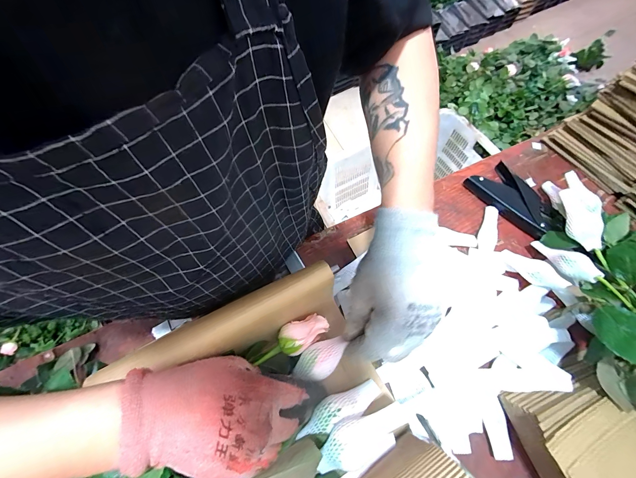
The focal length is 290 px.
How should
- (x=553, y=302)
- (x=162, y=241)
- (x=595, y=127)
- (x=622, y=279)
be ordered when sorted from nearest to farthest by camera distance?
1. (x=162, y=241)
2. (x=622, y=279)
3. (x=553, y=302)
4. (x=595, y=127)

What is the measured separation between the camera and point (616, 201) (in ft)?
1.492

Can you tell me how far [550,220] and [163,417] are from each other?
53.0 cm

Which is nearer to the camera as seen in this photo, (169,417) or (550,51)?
(169,417)

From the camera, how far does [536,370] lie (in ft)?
1.104

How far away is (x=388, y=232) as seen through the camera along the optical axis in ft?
0.786

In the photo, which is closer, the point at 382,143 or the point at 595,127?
the point at 382,143

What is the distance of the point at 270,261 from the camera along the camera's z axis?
0.972ft

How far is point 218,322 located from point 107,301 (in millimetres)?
79

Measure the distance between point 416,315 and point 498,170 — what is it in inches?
15.49

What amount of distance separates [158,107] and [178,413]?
189mm

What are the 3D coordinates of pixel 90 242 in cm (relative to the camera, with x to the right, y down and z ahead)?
(-12.2, 0.2, 15.5)

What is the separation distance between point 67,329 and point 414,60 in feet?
5.098

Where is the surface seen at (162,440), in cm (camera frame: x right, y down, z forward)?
(-10.2, 13.2, 18.9)

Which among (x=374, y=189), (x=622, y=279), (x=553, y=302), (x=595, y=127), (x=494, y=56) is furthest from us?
(x=494, y=56)

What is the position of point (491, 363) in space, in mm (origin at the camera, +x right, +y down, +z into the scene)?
(217, 155, 356)

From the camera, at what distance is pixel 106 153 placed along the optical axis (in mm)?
125

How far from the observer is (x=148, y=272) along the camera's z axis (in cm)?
20.0

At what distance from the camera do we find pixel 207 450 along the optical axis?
19.5 centimetres

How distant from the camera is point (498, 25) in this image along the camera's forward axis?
197.5cm

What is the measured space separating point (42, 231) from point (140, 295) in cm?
8.9

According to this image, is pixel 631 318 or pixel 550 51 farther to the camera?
pixel 550 51

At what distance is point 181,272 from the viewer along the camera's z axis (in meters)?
0.212
